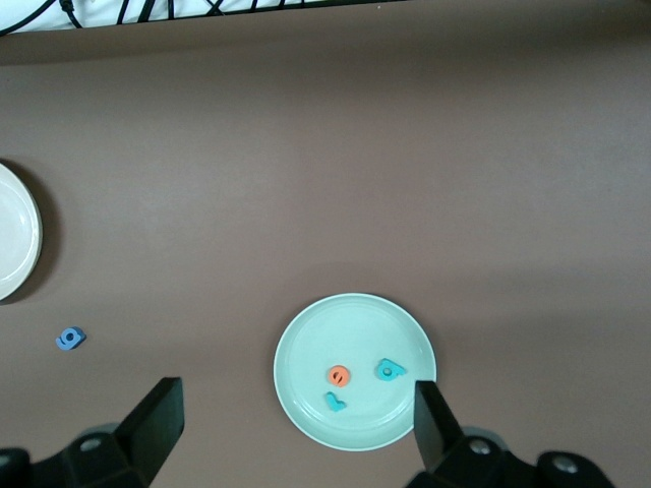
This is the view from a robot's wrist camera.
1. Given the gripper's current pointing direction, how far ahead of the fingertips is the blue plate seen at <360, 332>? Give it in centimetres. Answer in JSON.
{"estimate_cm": 32.3}
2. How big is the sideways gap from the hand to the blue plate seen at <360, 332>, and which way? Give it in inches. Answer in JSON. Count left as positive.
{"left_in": -2.2}
